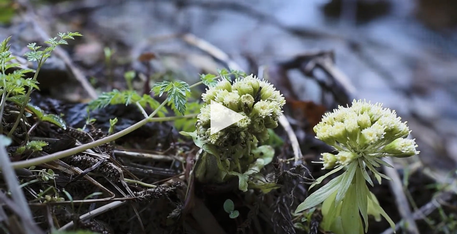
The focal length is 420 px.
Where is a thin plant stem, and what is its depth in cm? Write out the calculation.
Location: (97, 141)
Edges: (14, 167), (202, 82)
Apparent span = √((202 - 14)² + (167 - 82)²) = 206 px
Real span ≈ 11.9 cm
Distance = focal length · real span / apparent span = 420 · 11.9 / 206 = 24.3 cm
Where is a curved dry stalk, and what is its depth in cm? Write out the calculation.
Location: (95, 213)
Edges: (58, 229), (124, 201)
Apparent span = √((124 - 58)² + (229 - 201)²) = 72 px
Real span ≈ 4.2 cm
Distance = focal length · real span / apparent span = 420 · 4.2 / 72 = 24.5 cm
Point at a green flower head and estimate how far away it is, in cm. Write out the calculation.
Location: (239, 134)
Edges: (225, 180), (252, 74)
Apparent span = √((252 - 225)² + (180 - 74)²) = 109 px
Real span ≈ 6.5 cm
Distance = focal length · real span / apparent span = 420 · 6.5 / 109 = 25.0 cm
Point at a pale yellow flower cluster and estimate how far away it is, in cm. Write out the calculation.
Location: (363, 133)
Edges: (316, 133), (413, 140)
Apparent span = √((413 - 316)² + (140 - 133)²) = 97 px
Real span ≈ 5.6 cm
Distance = focal length · real span / apparent span = 420 · 5.6 / 97 = 24.2 cm
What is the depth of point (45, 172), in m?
0.246
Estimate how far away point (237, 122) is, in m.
0.236
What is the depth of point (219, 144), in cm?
24.1
